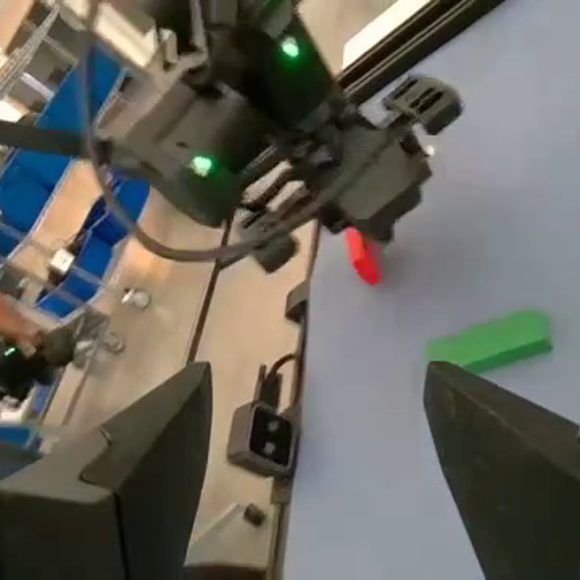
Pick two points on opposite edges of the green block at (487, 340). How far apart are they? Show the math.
True size ~ 2.7 cm
Edges: (482, 322), (496, 365)
Size in the image = sqrt((496 - 482)**2 + (365 - 322)**2) = 45 px
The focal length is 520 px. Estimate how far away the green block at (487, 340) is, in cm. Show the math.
Depth = focal length * true size / size in the image = 520 * 2.7 / 45 = 31.2 cm
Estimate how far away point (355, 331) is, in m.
0.427
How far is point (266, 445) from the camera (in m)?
0.388
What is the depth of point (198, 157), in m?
0.278
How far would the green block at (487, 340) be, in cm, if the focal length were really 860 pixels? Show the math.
Depth = focal length * true size / size in the image = 860 * 2.7 / 45 = 51.6 cm
